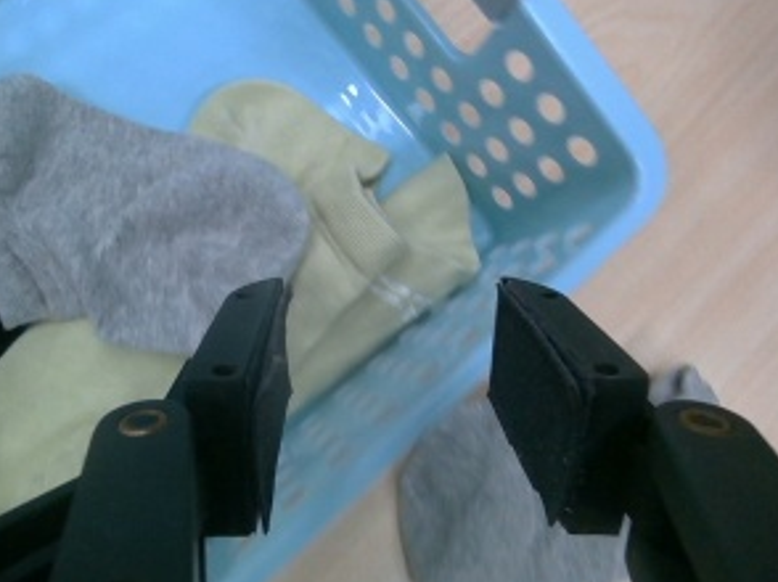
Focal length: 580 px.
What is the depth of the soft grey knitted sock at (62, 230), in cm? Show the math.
True size ~ 7.5 cm
Opposite edges: (40, 318), (94, 108)
Size in pixels = sqrt((94 - 40)**2 + (318 - 108)**2) = 217 px
Depth = focal length * true size / size in pixels = 580 * 7.5 / 217 = 20.0 cm
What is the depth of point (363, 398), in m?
0.168
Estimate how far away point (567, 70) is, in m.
0.152
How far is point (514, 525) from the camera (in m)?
0.220
